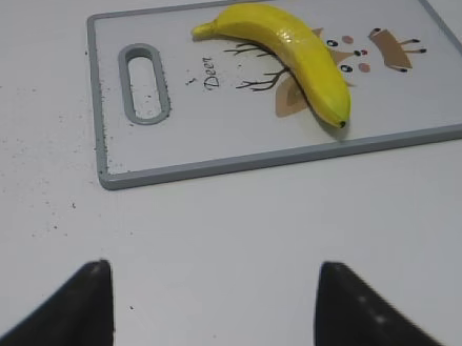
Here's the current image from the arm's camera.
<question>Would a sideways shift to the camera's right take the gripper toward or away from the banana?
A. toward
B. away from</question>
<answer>A</answer>
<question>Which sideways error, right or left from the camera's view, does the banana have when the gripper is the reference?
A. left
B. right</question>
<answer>B</answer>
